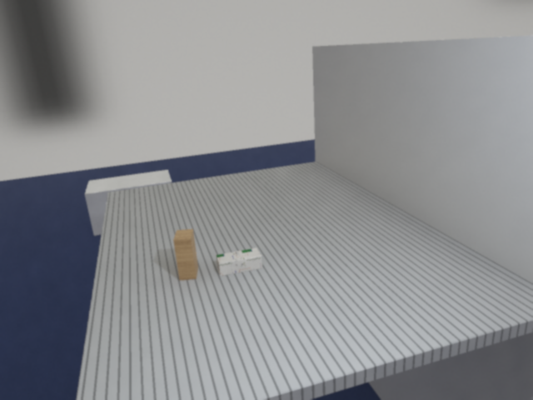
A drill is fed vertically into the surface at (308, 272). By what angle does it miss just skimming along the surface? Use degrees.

90 degrees.

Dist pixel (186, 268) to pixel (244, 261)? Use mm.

128 mm.

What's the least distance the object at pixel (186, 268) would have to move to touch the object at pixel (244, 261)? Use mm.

45 mm.

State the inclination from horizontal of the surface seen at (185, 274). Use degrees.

90 degrees.

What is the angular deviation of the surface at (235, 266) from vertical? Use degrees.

0 degrees.

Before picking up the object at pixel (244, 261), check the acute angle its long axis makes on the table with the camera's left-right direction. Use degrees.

15 degrees.

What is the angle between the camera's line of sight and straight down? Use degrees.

70 degrees.

